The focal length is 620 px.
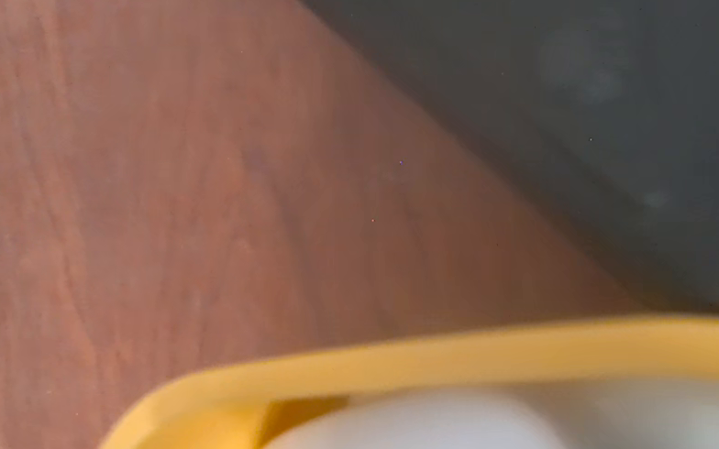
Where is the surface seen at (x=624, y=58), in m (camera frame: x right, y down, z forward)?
(0.034, -0.020, 0.079)

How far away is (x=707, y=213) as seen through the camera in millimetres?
76

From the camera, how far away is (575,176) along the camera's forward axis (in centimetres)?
8.3

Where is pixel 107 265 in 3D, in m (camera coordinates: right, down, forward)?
(-0.089, 0.012, 0.220)

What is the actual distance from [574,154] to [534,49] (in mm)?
15

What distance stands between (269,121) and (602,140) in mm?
119

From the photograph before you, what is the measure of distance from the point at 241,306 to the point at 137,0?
10.4 centimetres

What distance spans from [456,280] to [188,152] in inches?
3.77

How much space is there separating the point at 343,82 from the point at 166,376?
4.34 inches

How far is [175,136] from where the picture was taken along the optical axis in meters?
0.200

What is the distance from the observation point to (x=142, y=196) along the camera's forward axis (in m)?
0.210

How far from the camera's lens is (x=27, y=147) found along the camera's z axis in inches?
9.39

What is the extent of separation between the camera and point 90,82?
0.718ft

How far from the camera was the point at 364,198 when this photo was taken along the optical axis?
169 mm

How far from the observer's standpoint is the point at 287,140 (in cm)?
18.0

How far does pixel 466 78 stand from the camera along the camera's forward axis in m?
0.089

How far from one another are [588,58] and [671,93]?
11mm

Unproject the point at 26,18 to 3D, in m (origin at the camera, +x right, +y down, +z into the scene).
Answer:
(-0.132, -0.077, 0.234)
